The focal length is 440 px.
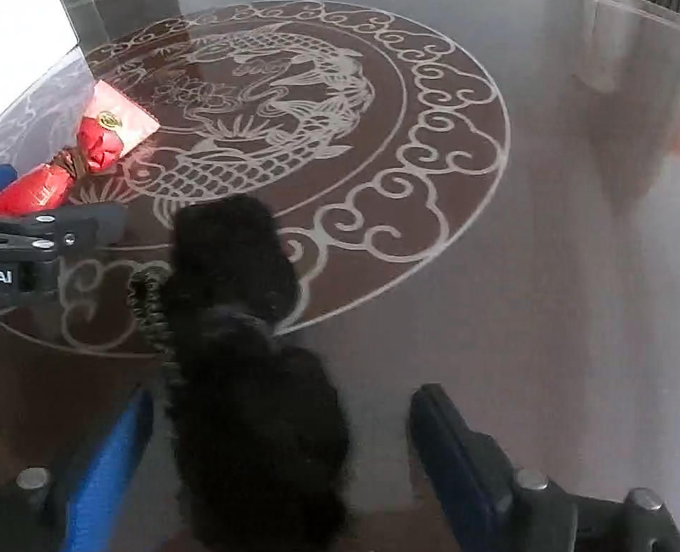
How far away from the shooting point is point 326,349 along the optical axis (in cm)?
14.3

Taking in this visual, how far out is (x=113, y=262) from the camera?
0.169 metres

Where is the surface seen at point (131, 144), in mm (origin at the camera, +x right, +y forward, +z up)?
(-109, 208, 71)

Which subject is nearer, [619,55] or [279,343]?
[279,343]

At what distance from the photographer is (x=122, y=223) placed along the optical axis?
17.5 centimetres

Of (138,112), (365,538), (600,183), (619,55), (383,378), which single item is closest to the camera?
(365,538)

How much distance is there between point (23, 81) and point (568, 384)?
0.441 meters

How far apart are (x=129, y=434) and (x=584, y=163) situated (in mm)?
221

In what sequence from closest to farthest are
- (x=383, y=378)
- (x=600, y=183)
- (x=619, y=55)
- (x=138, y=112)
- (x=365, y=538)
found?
1. (x=365, y=538)
2. (x=383, y=378)
3. (x=600, y=183)
4. (x=138, y=112)
5. (x=619, y=55)

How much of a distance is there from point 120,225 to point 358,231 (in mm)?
101

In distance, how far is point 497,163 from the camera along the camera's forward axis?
0.191m

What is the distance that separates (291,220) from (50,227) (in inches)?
3.74

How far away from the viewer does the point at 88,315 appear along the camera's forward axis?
15.4cm

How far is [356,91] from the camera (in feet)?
0.755

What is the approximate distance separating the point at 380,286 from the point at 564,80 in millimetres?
201

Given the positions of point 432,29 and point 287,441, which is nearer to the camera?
point 287,441

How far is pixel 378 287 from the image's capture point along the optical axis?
0.511ft

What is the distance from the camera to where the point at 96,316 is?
15.4cm

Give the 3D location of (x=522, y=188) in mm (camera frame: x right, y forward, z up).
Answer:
(82, 181, 38)

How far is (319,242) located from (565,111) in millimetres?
168

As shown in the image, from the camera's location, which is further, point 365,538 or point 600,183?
point 600,183

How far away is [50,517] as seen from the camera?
0.056m

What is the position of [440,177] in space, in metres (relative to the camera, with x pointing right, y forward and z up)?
(0.045, 0.187, 0.043)
